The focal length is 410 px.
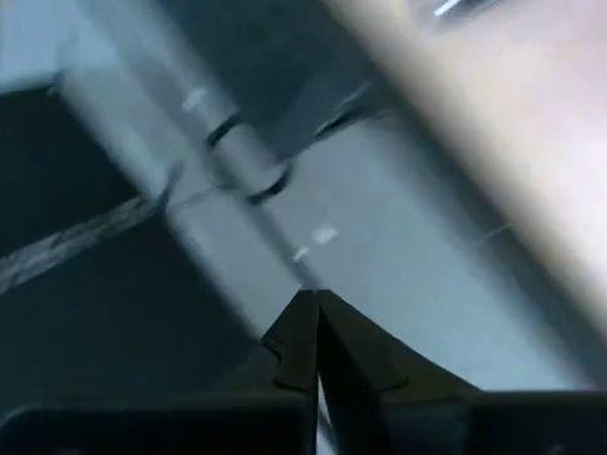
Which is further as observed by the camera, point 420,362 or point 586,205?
point 586,205

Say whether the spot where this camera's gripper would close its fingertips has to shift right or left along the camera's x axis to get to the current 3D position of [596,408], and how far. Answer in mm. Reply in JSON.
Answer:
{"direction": "right", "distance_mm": 24}

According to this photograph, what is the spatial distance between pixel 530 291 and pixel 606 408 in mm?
151

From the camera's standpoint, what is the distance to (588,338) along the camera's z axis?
0.563ft

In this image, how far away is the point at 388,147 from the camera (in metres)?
0.188

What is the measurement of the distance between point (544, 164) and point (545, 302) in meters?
0.055

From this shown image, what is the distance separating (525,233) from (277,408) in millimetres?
176

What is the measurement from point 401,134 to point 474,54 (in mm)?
40

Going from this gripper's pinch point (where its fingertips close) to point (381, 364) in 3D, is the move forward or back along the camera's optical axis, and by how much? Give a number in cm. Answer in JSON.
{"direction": "back", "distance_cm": 4.3}

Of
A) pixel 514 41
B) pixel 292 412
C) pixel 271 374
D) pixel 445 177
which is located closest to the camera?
pixel 292 412

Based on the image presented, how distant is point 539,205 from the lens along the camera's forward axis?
17.5 centimetres

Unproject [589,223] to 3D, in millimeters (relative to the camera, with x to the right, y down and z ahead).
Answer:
(111, -2, 167)

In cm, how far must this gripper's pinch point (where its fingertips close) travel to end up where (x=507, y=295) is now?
10.9

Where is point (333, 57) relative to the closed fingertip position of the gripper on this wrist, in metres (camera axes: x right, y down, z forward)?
(0.011, -0.097, 0.077)

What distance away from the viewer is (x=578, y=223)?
169 millimetres

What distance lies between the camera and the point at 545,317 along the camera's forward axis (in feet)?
0.569

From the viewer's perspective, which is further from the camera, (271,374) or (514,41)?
(514,41)

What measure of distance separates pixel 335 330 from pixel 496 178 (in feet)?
0.427

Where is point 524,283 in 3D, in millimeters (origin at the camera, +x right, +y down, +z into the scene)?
(90, 23, 173)

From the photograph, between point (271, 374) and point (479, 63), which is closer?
point (271, 374)

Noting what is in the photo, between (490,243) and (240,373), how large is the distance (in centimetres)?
14.2

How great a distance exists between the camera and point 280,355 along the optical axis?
0.069 meters

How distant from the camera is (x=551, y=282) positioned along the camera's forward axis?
0.574ft

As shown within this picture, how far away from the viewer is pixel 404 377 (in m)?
0.063

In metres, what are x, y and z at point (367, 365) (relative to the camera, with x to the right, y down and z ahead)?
(0.010, 0.022, 0.067)

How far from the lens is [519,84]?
16.1cm

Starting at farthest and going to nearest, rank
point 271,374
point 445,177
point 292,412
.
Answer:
point 445,177
point 271,374
point 292,412
